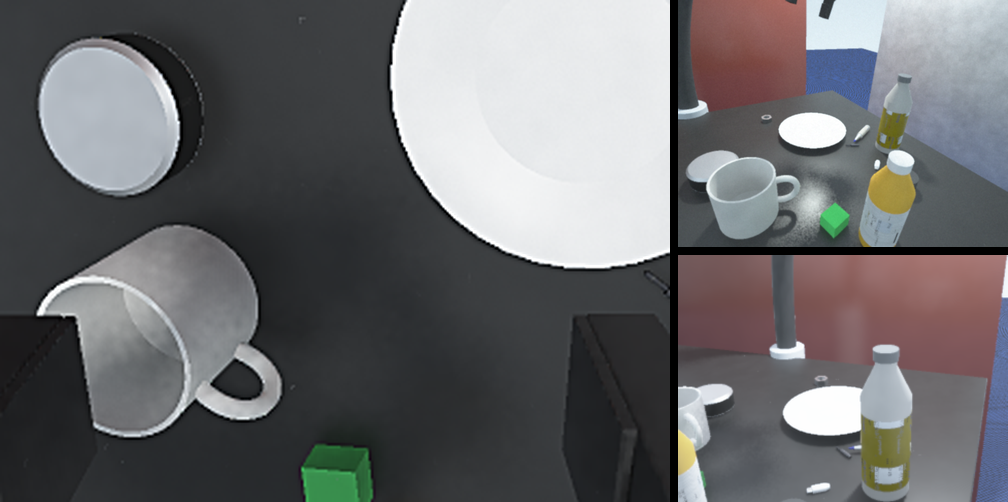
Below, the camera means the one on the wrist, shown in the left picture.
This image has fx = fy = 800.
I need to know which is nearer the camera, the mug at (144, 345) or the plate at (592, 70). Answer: plate
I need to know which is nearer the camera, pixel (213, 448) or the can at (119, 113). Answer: can at (119, 113)
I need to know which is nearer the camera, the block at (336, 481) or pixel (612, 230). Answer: pixel (612, 230)
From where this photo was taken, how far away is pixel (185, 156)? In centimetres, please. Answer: 43.9
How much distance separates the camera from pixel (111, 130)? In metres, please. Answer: 0.428
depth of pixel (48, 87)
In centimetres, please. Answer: 43.2
